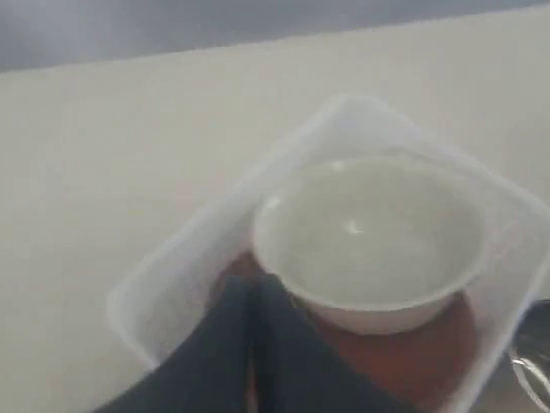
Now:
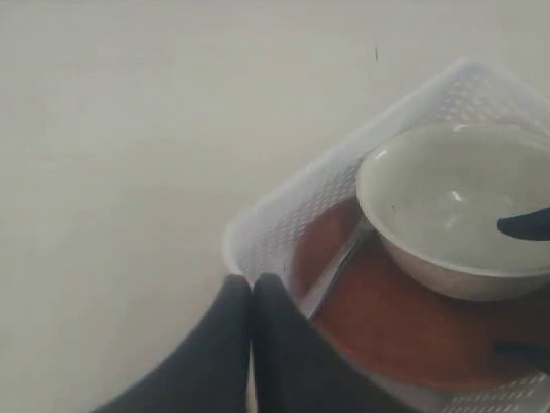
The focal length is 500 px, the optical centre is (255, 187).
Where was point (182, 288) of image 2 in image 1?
[96, 357]
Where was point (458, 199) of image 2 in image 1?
[356, 231]
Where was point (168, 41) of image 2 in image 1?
[76, 108]
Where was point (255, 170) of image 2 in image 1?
[167, 225]
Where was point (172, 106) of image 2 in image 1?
[82, 172]
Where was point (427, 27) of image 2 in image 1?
[328, 65]
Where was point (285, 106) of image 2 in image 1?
[195, 158]
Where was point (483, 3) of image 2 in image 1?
[380, 37]
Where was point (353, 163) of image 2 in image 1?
[249, 209]
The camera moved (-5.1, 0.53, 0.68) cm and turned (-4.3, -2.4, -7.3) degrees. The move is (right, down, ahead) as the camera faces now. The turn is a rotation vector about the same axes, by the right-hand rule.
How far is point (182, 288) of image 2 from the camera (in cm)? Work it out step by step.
In image 1: (96, 357)
Lens distortion: small
Without the rotation = (96, 357) rotated by (4.3, 2.4, 7.3) degrees = (105, 295)
Parallax in x = 105 - 182 = -77 px
Pixels from centre = 105 - 255 = -150 px
Depth = (focal length × move right - pixels from centre × move ahead) / parallax = (500 × (-5.1) - (-150) × 0.68) / (-77) = (-2550 - (-102)) / (-77) = -2448 / (-77) = 31.8 cm
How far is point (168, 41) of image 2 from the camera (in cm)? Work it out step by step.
In image 1: (76, 108)
Lens distortion: small
Without the rotation = (76, 108) rotated by (4.3, 2.4, 7.3) degrees = (110, 49)
Parallax in x = 110 - 168 = -58 px
Pixels from centre = 110 - 255 = -145 px
Depth = (focal length × move right - pixels from centre × move ahead) / parallax = (500 × (-5.1) - (-145) × 0.68) / (-58) = (-2550 - (-98.6)) / (-58) = -2451.4 / (-58) = 42.3 cm
